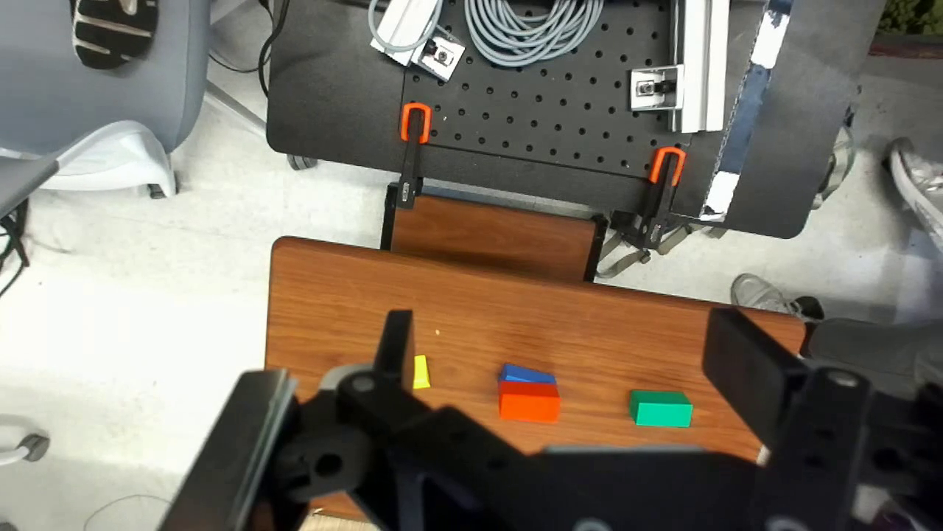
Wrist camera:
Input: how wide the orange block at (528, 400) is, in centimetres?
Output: 4 cm
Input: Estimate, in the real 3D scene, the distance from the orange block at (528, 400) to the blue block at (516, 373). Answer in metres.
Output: 0.04 m
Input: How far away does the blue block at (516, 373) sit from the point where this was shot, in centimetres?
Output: 62 cm
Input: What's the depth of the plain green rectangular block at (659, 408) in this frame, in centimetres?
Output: 60 cm
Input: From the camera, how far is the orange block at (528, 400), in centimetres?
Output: 59 cm
